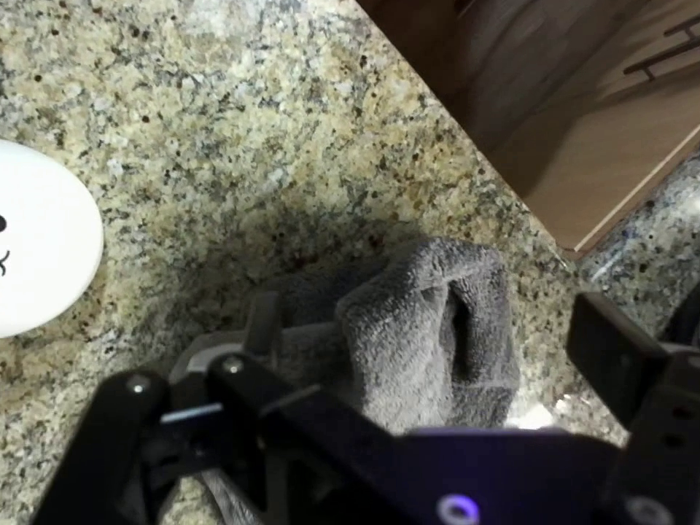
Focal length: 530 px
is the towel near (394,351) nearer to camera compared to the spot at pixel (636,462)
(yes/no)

No

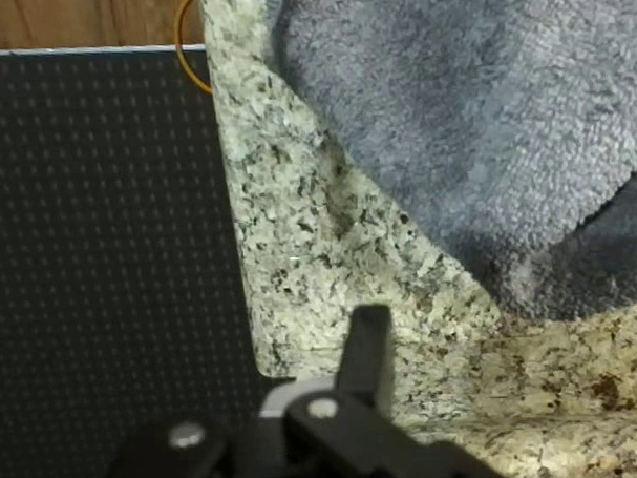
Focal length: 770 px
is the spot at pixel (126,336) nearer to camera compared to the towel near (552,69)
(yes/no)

No

